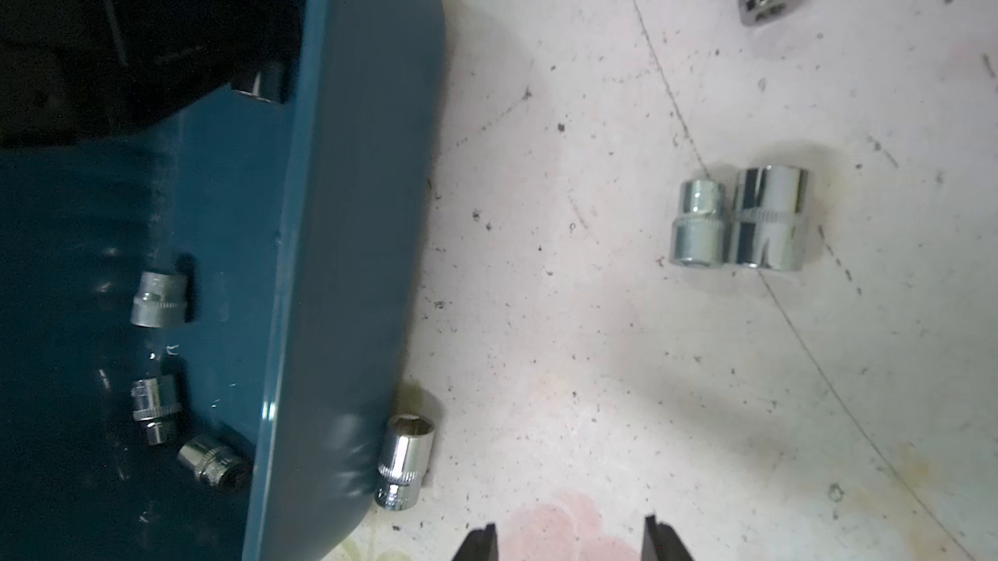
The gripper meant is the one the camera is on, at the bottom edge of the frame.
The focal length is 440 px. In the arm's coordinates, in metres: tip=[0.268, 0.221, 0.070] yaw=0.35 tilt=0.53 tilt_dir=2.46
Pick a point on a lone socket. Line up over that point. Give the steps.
Lone socket: pixel (407, 461)
Going straight down, the gripper lands at: (616, 457)
Offset right in the image ≈ -0.075 m
Offset up in the image ≈ -0.006 m
Image right, in the arm's axes = (cos(yaw), sin(yaw)) = (cos(0.35), sin(0.35)) = (0.939, 0.343)
Image up, in the arm's axes = (-sin(yaw), cos(yaw)) = (-0.343, 0.939)
Move = offset right × image right + offset up × image up = -0.075 × (0.939, 0.343) + (-0.006) × (-0.343, 0.939) = (-0.068, -0.031) m
Target = tip + move = (0.268, 0.221) + (-0.068, -0.031) = (0.200, 0.190) m
Distance to move = √((-0.068)² + (-0.031)²) = 0.075 m
Lined up before the move (within 0.02 m)? 0.075 ≥ 0.02, so no
